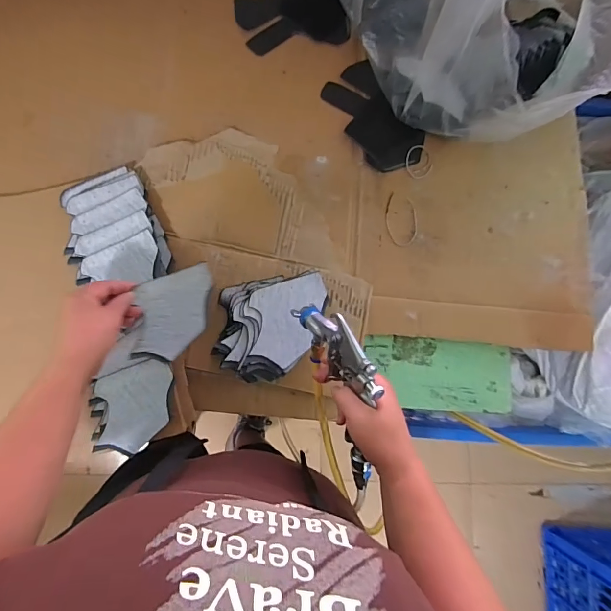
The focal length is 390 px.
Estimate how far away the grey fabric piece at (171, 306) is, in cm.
49.7
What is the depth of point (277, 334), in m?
0.512
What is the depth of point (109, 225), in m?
0.529
